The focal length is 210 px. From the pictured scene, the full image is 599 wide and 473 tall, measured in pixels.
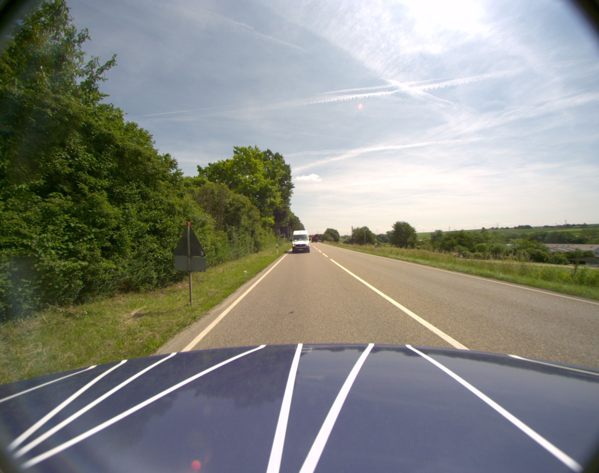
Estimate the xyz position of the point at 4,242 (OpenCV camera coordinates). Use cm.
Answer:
(-518, 7, 368)

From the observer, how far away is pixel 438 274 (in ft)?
30.6

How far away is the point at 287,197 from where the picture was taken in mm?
45662

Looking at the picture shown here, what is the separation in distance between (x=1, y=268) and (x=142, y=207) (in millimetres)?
3939

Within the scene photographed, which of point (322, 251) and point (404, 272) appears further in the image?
point (322, 251)

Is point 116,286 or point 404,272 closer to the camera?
point 116,286

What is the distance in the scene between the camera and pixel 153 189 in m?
7.88

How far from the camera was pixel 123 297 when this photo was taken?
6.47 m

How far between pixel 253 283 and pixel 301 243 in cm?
1579

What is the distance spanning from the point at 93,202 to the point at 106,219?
20.3 inches

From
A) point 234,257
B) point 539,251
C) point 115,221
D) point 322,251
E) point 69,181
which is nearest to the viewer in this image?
point 69,181

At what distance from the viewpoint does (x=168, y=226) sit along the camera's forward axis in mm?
8098

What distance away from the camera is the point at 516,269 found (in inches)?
378

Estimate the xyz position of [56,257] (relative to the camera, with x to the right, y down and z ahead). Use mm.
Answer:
(-5500, 430, 4737)

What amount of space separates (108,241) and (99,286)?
1291mm

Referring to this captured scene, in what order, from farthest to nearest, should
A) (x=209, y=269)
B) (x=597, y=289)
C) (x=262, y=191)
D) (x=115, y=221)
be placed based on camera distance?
(x=262, y=191)
(x=209, y=269)
(x=597, y=289)
(x=115, y=221)

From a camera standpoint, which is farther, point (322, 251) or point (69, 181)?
point (322, 251)

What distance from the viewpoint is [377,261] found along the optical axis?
46.3 ft

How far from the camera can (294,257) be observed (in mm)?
19403

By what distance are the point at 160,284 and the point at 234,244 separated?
25.6ft

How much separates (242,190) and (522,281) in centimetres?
2785

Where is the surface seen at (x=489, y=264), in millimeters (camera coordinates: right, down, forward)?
(9289, 1268, 10371)

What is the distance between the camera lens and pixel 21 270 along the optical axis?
3995 millimetres
